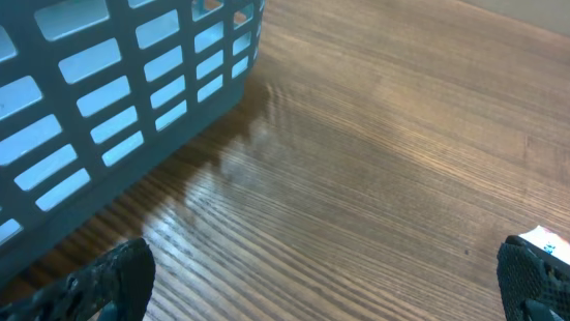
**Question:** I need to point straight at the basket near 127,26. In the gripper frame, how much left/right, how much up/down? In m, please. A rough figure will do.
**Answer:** Left 0.09 meters, up 0.05 meters.

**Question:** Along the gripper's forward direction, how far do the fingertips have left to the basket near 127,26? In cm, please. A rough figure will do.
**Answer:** 9 centimeters.

